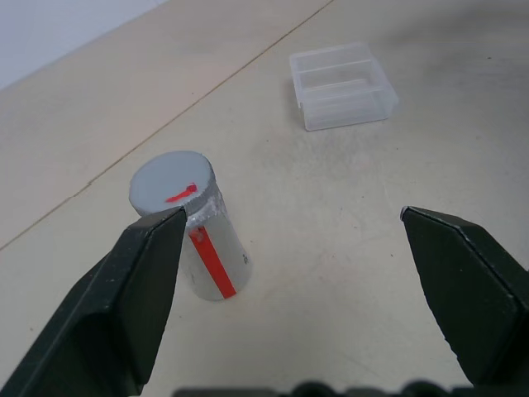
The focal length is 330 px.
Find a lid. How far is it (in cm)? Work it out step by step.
Position in the image: (177, 178)
Edge pixels: (131, 182), (215, 184)
Apparent span = sqrt((215 - 131)^2 + (184 - 182)^2) = 84 px
Actual span ≈ 4.6 cm
Distance = focal length * actual span / apparent span = 330 * 4.6 / 84 = 18.1 cm
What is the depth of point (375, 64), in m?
0.37
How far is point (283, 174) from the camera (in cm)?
30.7
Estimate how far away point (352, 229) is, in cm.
25.6
